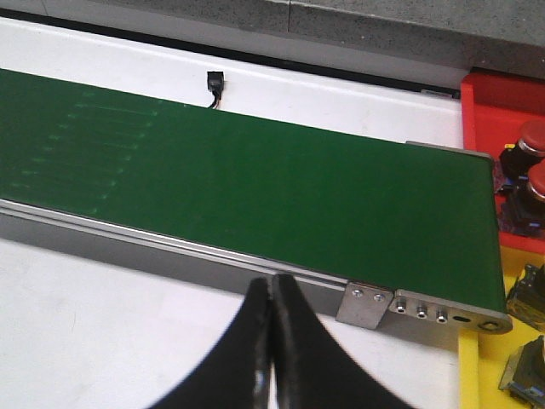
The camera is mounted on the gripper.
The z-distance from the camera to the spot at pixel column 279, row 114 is 51.2 cm.
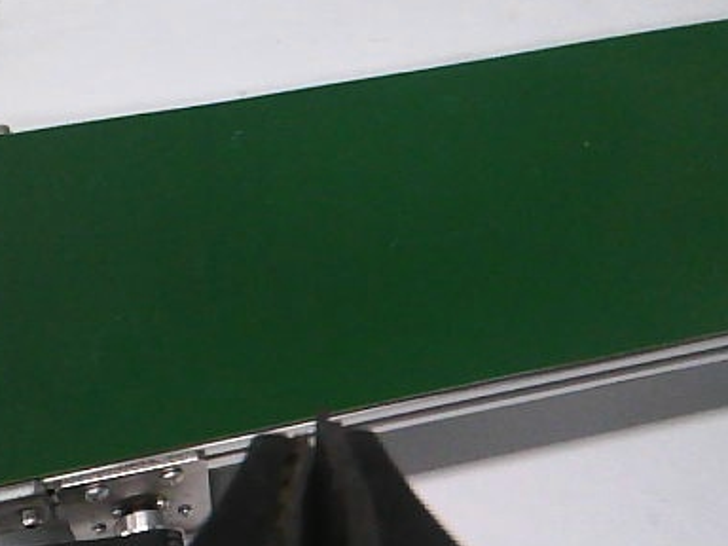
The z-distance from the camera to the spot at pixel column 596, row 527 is 37.1 cm.
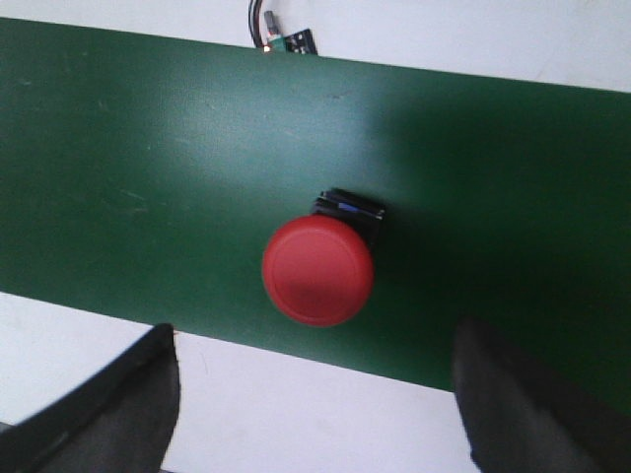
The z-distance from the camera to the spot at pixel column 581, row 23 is 24.3 cm.
